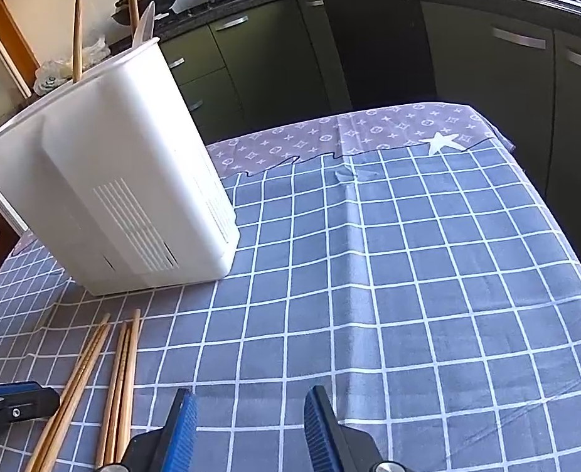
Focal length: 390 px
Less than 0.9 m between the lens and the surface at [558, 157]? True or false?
True
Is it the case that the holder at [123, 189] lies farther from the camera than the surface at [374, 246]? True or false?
False
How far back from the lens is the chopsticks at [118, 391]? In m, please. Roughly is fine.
0.20 m
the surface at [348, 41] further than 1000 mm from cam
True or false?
True
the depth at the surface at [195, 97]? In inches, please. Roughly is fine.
64 in
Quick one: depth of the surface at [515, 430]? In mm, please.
136 mm
